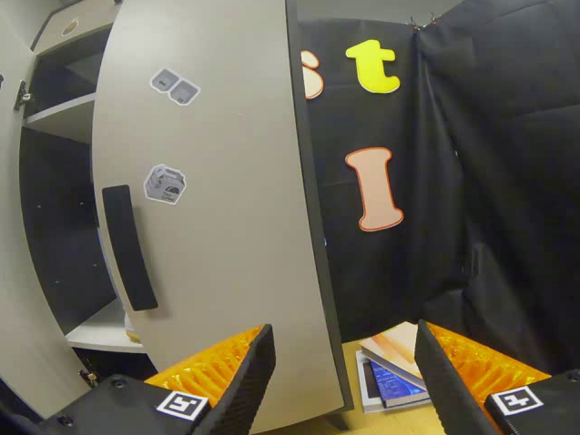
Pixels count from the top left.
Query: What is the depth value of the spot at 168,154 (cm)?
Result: About 29.2cm from the camera.
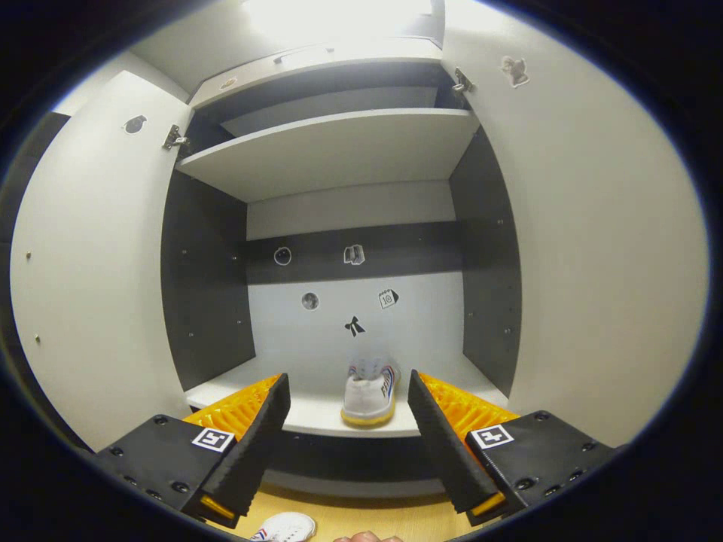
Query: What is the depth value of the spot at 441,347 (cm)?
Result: About 47.0cm from the camera.
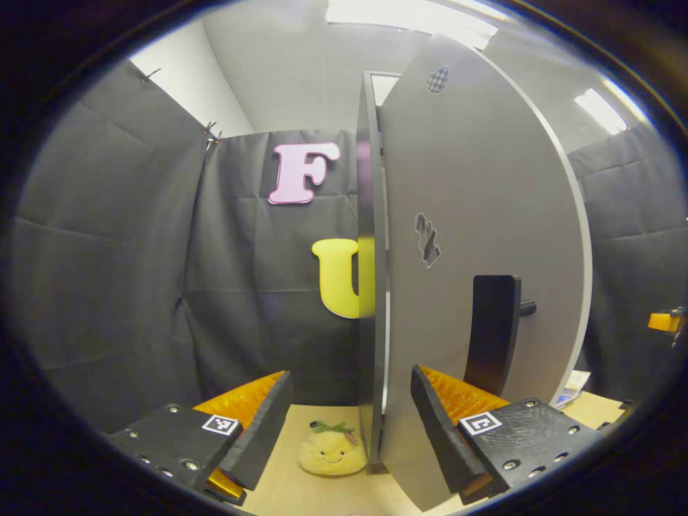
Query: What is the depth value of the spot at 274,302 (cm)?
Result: About 75.3cm from the camera.
